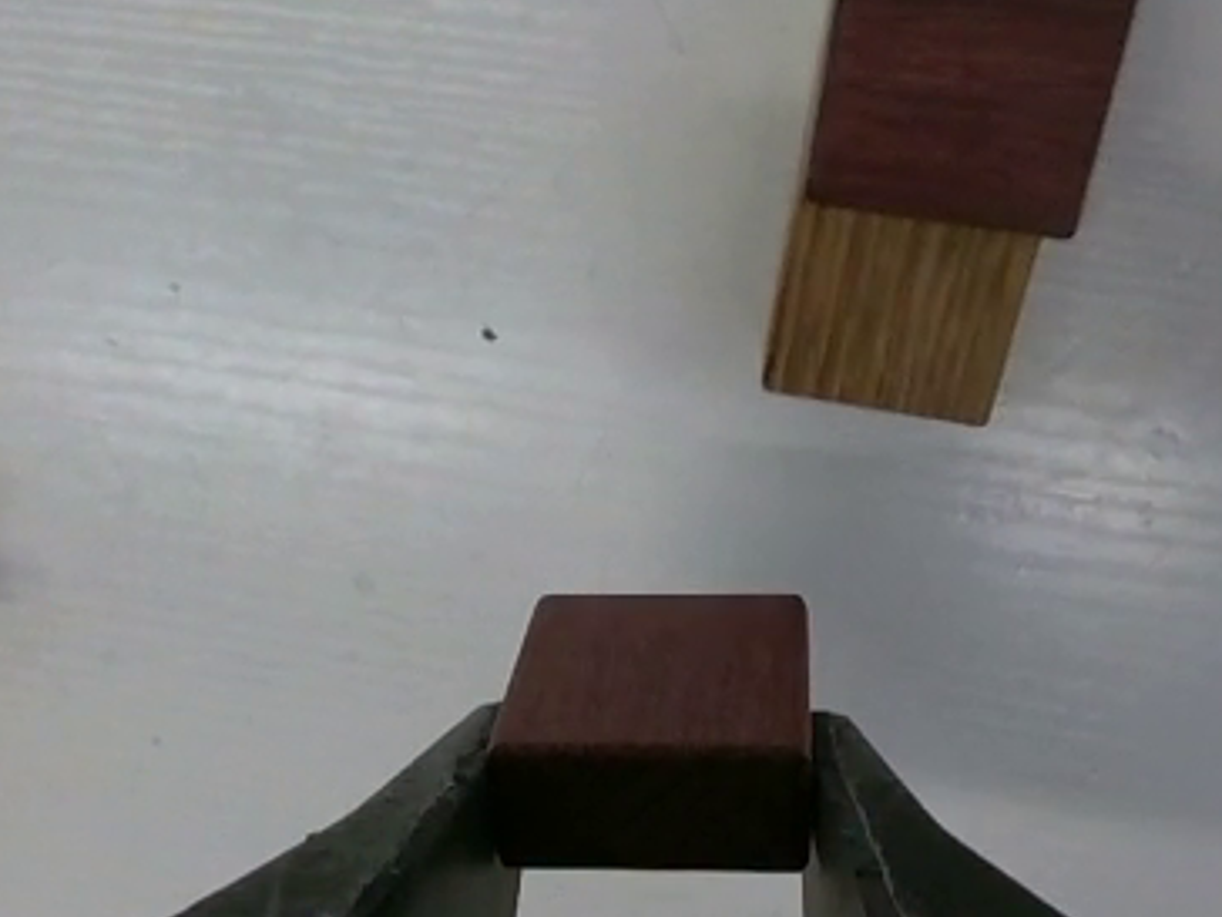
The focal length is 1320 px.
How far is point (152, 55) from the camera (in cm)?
16.5
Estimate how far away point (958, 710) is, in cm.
21.0
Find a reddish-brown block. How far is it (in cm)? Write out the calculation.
Location: (985, 11)
Edge pixels: (832, 40), (1113, 87)
Size in the image = sqrt((1113 - 832)^2 + (87 - 40)^2) = 285 px
Actual size ≈ 2.9 cm
Distance = focal length * actual size / size in the image = 1320 * 2.9 / 285 = 13.4 cm
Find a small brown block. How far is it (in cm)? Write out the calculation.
Location: (649, 750)
Edge pixels: (495, 732), (810, 732)
Size in the image = 810 - 495 = 315 px
Actual size ≈ 3.0 cm
Distance = focal length * actual size / size in the image = 1320 * 3.0 / 315 = 12.6 cm
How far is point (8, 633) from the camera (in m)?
0.213
